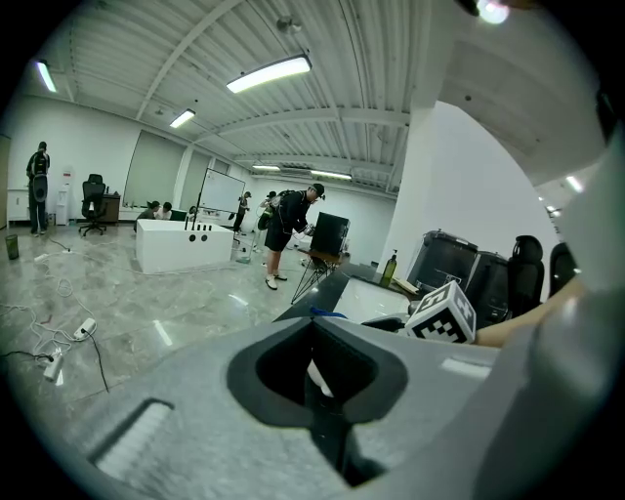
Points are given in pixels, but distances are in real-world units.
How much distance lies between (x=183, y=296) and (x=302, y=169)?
4242mm

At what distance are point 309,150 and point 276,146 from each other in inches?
36.28

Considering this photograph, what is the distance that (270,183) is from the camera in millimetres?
4428

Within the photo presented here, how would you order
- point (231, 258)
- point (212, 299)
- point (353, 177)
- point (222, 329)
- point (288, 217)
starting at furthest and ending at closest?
1. point (353, 177)
2. point (231, 258)
3. point (288, 217)
4. point (212, 299)
5. point (222, 329)

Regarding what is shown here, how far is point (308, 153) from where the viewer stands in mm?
3757

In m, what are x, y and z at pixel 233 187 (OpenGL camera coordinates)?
(-2.038, 1.590, -3.387)

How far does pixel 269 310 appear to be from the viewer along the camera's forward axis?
1655 millimetres

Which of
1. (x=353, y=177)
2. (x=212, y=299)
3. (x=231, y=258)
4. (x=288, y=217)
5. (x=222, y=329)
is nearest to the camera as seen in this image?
(x=222, y=329)

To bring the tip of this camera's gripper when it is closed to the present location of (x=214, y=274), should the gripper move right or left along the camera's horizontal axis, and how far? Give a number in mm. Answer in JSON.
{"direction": "left", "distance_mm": 1487}

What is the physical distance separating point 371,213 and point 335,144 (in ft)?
6.820

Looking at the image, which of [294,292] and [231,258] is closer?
[294,292]

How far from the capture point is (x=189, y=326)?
3.277ft

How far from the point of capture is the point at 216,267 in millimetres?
2201

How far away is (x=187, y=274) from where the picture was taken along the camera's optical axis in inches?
66.02

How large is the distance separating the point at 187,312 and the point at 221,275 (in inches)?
36.27

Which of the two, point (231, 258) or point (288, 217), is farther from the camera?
point (231, 258)

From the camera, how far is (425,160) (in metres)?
1.099

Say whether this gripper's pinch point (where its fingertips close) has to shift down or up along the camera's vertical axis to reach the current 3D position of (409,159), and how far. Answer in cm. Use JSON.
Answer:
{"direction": "up", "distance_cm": 94.8}

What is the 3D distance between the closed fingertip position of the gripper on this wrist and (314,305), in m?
0.277

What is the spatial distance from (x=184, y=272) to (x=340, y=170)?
170.07 inches

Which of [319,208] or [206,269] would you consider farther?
[319,208]

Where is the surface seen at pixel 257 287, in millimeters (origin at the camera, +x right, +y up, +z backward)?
(-814, -579, -2051)

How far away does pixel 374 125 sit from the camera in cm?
192.9

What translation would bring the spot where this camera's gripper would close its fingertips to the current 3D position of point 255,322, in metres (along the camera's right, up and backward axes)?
(-0.604, -0.722, -1.269)

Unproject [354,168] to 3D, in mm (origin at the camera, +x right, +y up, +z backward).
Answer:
(1098, 2084, -3484)

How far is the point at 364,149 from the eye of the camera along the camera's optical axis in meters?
2.815

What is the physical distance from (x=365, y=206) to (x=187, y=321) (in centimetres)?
439.2
